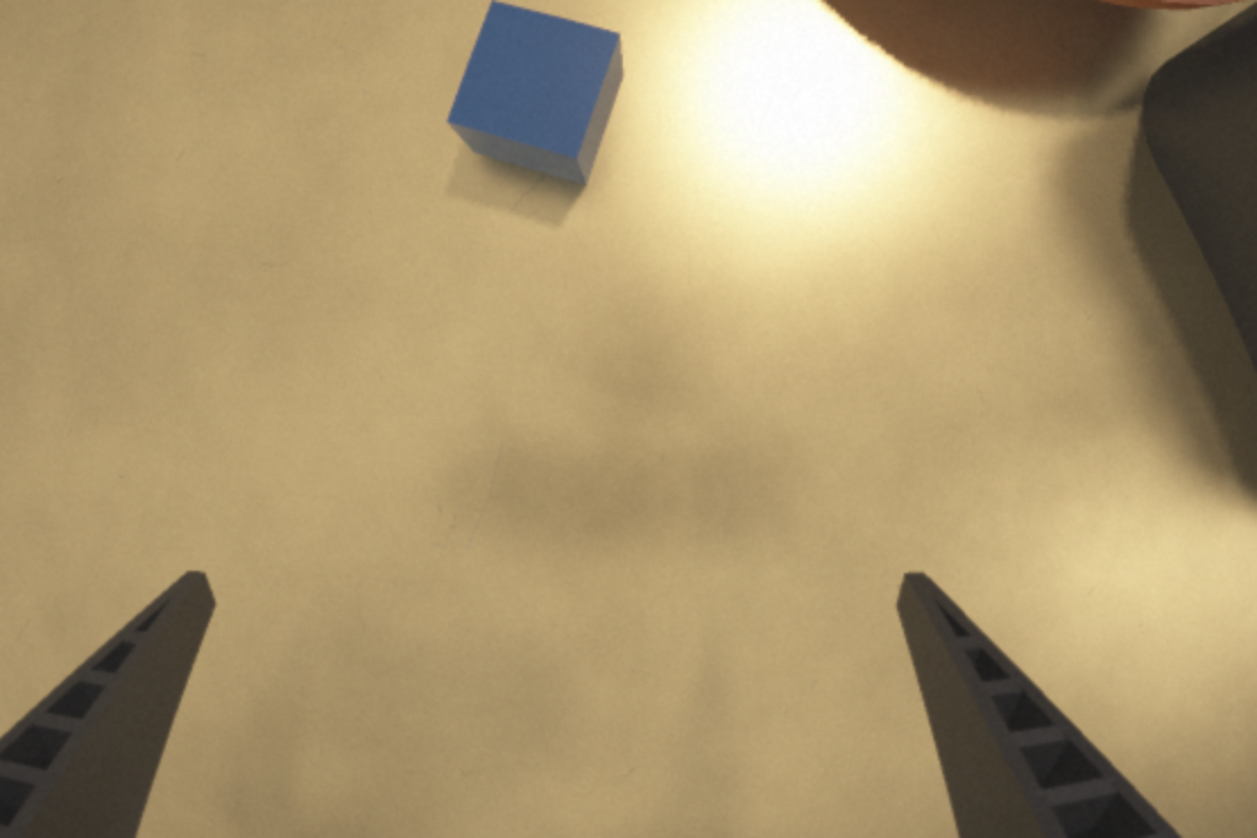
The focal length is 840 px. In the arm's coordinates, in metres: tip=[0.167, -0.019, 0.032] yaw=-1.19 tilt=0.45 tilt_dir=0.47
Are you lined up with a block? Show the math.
Block: pixel (537, 91)
Where the gripper would land: (590, 485)
Gap right in the image ≈ -0.009 m
Gap up in the image ≈ 0.097 m
Image right, in the arm's axes = (cos(yaw), sin(yaw)) = (cos(-1.19), sin(-1.19)) = (0.372, -0.928)
Image up, in the arm's axes = (-sin(yaw), cos(yaw)) = (0.928, 0.372)
Move = gap right · image right + gap up · image up = -0.009 · (0.372, -0.928) + 0.097 · (0.928, 0.372) = (0.087, 0.044) m
New position = tip + move = (0.167, -0.019) + (0.087, 0.044) = (0.254, 0.025) m
Distance to move = √(0.087² + 0.044²) = 0.097 m
Lined up (within 0.02 m)? 0.097 ≥ 0.02, so no
